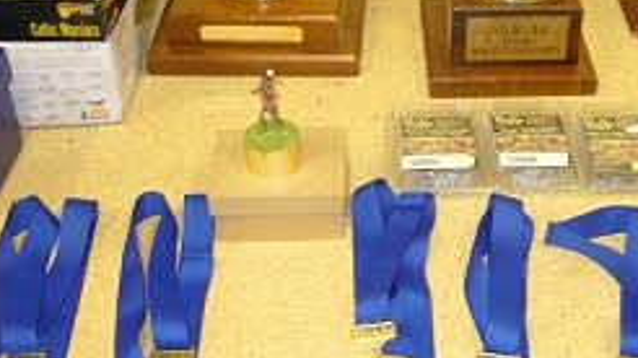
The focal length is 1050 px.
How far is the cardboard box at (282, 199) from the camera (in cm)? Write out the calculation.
Edge pixels: (207, 187), (348, 187)
Actual size: about 12.7 cm
Size in pixels = 348 - 207 = 141 px
Depth = focal length * actual size / size in pixels = 1050 * 12.7 / 141 = 94.6 cm
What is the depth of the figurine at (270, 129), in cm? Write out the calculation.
Edge pixels: (271, 69), (271, 179)
Actual size: about 9.0 cm
Size in pixels = 179 - 69 = 110 px
Depth = focal length * actual size / size in pixels = 1050 * 9.0 / 110 = 85.9 cm
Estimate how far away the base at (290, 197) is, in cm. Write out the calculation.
Edge pixels: (208, 184), (348, 184)
Actual size: about 12.6 cm
Size in pixels = 348 - 208 = 140 px
Depth = focal length * actual size / size in pixels = 1050 * 12.6 / 140 = 94.5 cm
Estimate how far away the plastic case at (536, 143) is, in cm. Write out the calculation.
Edge pixels: (486, 149), (573, 149)
Actual size: about 8.4 cm
Size in pixels = 573 - 486 = 87 px
Depth = focal length * actual size / size in pixels = 1050 * 8.4 / 87 = 101.4 cm
